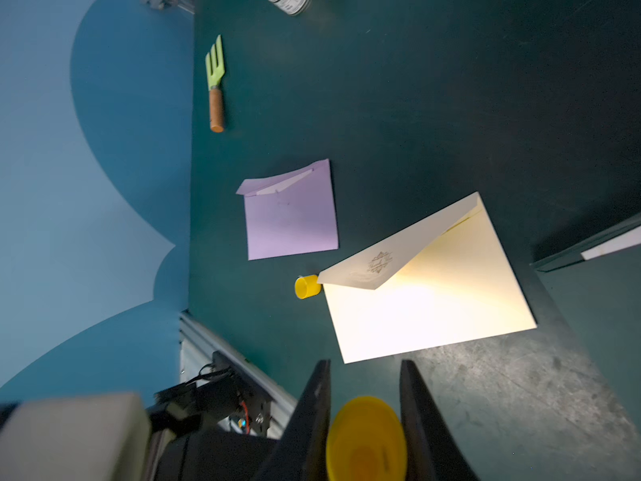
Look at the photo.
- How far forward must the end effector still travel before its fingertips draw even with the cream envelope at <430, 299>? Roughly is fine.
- 0.15 m.
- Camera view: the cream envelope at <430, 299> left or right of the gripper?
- Should be right.
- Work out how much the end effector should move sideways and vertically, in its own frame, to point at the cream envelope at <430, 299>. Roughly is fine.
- Go 0.07 m right and 0.09 m down.
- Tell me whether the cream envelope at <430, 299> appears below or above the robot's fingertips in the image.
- In the image, the cream envelope at <430, 299> is above the robot's fingertips.
